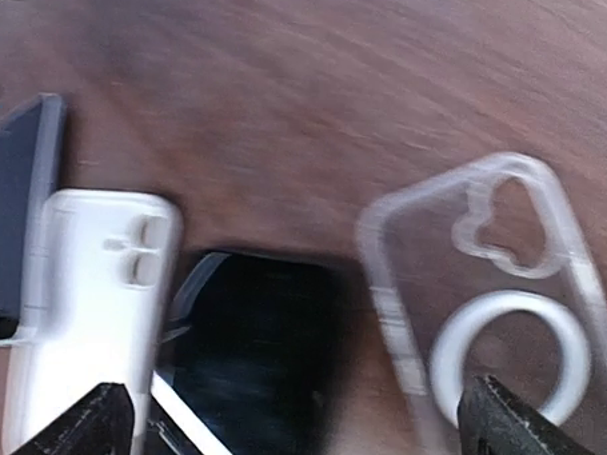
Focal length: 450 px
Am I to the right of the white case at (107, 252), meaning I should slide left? yep
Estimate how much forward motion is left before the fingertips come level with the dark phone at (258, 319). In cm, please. 6.8
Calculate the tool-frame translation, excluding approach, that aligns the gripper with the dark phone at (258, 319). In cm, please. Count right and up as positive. (-1.3, -3.3)
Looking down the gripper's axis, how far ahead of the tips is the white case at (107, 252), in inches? 4.2
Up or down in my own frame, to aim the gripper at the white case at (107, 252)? down
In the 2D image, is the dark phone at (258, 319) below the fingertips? nope
